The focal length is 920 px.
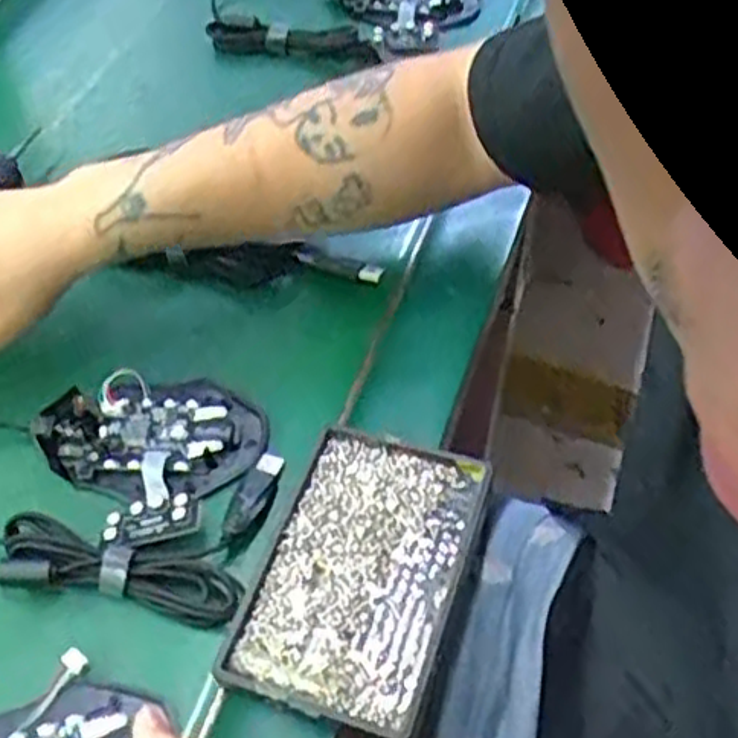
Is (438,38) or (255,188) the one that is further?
(438,38)

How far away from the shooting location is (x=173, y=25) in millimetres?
997

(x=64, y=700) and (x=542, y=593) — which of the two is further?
(x=542, y=593)

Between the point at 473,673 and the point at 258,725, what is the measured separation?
8.20 inches

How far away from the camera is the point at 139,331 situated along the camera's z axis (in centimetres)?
53.9

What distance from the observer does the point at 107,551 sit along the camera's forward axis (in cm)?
43.4

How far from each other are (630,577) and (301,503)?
161 millimetres

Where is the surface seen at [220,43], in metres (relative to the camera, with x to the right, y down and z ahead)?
(-0.116, -0.254, 0.718)

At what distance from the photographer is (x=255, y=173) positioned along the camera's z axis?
1.605 ft

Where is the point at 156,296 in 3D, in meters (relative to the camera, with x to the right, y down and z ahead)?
(-0.127, -0.043, 0.550)

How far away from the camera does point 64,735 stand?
1.296 feet

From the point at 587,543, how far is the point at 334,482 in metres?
0.225

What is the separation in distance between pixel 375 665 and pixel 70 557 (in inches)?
5.96

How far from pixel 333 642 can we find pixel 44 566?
5.53 inches

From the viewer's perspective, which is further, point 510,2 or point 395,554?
point 510,2

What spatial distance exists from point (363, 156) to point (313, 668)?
0.847 feet

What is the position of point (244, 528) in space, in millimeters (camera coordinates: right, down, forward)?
(-61, 79, 455)

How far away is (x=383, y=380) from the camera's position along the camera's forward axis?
1.701ft

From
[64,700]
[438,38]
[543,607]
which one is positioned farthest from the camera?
[438,38]

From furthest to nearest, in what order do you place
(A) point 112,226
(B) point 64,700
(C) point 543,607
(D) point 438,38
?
(D) point 438,38 > (C) point 543,607 > (A) point 112,226 > (B) point 64,700

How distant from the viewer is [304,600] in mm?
424

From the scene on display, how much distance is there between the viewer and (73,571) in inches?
17.01

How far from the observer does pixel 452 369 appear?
51.6 cm
